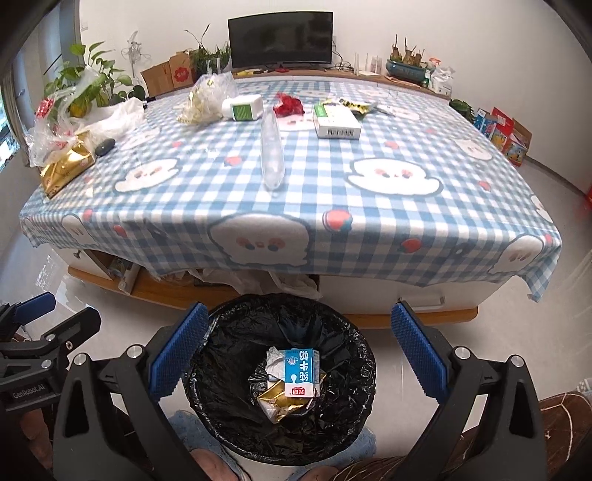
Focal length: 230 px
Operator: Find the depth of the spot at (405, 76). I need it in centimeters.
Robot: From the lens, the spot at (405, 76) is about 117.0 centimetres away.
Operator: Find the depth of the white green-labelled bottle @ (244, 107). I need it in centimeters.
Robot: From the lens, the white green-labelled bottle @ (244, 107) is about 32.9 centimetres away.
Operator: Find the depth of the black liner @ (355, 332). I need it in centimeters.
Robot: From the lens, the black liner @ (355, 332) is about 32.7 centimetres away.
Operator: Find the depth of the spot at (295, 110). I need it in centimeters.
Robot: From the lens, the spot at (295, 110) is about 36.0 centimetres away.
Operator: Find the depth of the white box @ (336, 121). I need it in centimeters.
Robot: From the lens, the white box @ (336, 121) is about 29.2 centimetres away.
